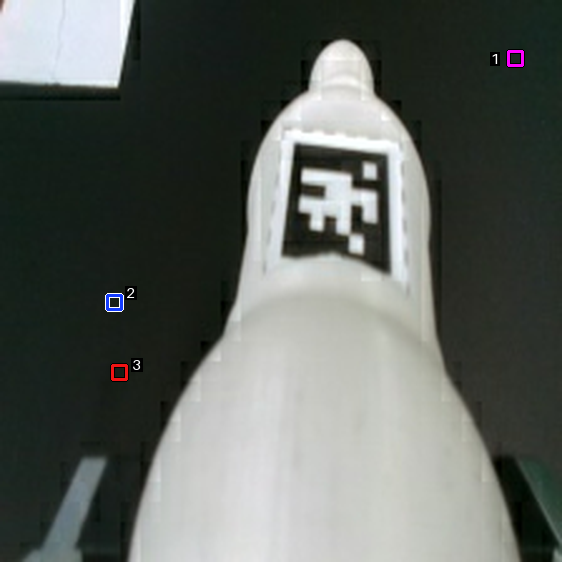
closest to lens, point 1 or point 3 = Point 3
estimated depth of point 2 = 12 centimeters
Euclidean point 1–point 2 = 16 centimeters
